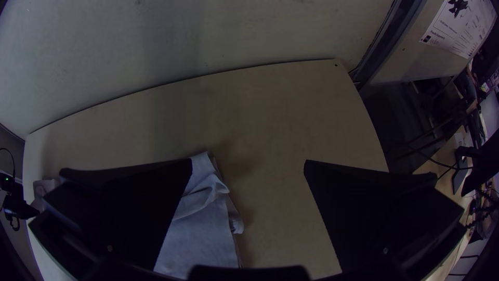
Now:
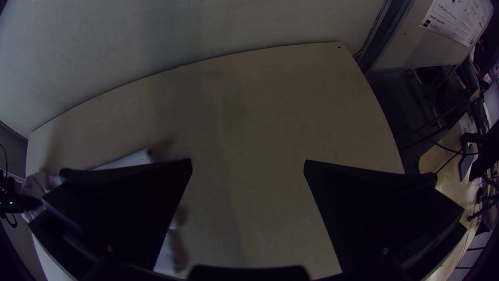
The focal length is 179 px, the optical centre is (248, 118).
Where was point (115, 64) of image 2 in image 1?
[112, 76]
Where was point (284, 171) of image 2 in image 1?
[275, 191]
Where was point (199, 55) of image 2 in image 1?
[196, 70]
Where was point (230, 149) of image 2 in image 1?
[223, 168]
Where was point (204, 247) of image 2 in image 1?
[198, 258]
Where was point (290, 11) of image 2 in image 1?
[288, 29]
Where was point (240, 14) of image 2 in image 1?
[238, 32]
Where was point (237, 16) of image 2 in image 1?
[235, 34]
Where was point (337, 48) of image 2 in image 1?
[334, 66]
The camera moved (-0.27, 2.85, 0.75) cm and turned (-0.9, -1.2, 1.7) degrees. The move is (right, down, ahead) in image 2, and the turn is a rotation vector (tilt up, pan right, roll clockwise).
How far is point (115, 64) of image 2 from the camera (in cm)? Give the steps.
Same point in image 1: (112, 76)
Lens distortion: too large to triangulate
Estimated depth ≈ 29.3 cm
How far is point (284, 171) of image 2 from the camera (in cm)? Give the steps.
Same point in image 1: (275, 191)
Lens distortion: too large to triangulate
Estimated depth ≈ 25.1 cm
